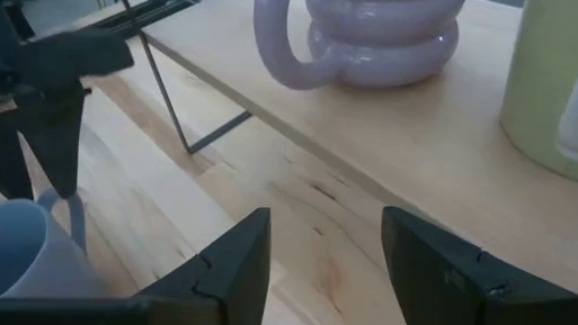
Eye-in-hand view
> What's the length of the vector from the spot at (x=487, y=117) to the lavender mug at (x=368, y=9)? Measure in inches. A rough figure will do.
3 inches.
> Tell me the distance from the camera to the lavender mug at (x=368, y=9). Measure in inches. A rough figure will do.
7 inches.
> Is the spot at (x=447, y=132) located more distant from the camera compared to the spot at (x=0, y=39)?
No.
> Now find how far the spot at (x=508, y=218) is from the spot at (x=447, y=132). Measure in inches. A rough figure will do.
2 inches.
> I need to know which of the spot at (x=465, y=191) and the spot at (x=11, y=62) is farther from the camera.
The spot at (x=11, y=62).
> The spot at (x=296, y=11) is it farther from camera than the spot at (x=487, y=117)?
Yes.
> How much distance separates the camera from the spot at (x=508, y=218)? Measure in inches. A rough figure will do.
6 inches.
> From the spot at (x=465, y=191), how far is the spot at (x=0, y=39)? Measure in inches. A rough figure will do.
11 inches.
